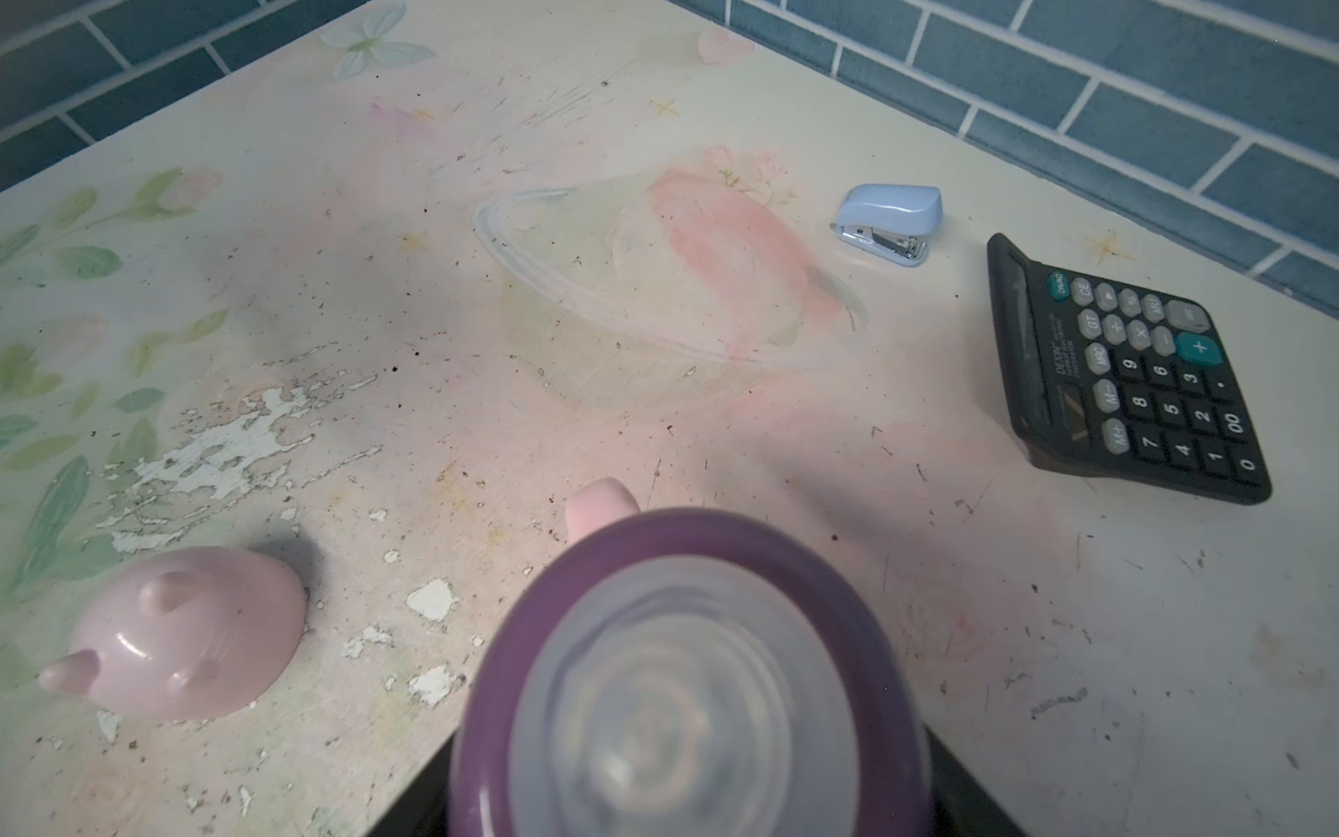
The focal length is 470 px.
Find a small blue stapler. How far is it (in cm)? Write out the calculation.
Position in the image: (886, 222)
Edge pixels: (846, 196), (932, 232)
Size in pixels = √((932 − 846)² + (232 − 196)²) = 93 px
Real size ≈ 5.6 cm
Depth = focal length × real size ÷ size in pixels = 470 × 5.6 ÷ 93 = 28.3 cm
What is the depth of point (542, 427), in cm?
26.6
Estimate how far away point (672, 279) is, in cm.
31.1
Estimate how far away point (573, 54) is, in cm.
42.2
